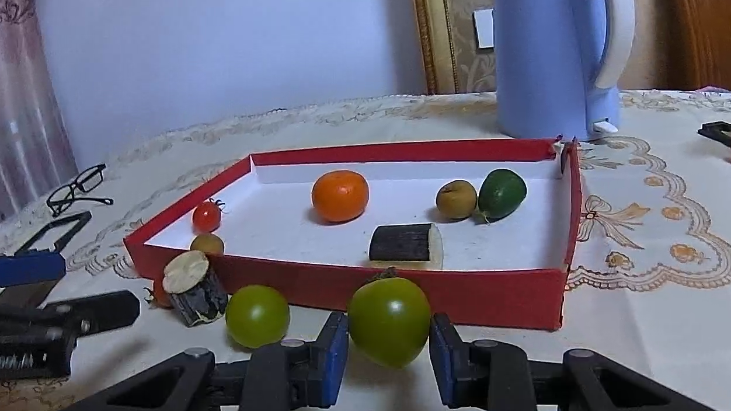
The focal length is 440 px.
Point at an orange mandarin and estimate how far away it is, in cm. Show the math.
Position in the image: (339, 196)
Opposite edges: (311, 197), (369, 197)
Size in the image = 369 - 311 = 58 px
Real size ~ 4.5 cm
Distance = focal length * real size / size in the image = 440 * 4.5 / 58 = 34.1 cm
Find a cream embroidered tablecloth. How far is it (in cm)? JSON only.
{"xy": [685, 355], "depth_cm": 15.9}
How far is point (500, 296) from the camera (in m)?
0.195
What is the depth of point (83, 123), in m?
1.184
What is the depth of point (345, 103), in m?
0.790
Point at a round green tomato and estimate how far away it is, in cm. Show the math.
Position in the image: (389, 321)
Opposite edges: (366, 355), (414, 283)
Size in the image = sqrt((414 - 366)**2 + (355 - 283)**2) = 87 px
Real size ~ 2.9 cm
Distance = focal length * real size / size in the image = 440 * 2.9 / 87 = 14.7 cm
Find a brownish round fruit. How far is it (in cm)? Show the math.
Position in the image: (456, 199)
Opposite edges: (435, 200), (477, 200)
Size in the image = 477 - 435 = 42 px
Real size ~ 3.0 cm
Distance = focal length * real size / size in the image = 440 * 3.0 / 42 = 31.4 cm
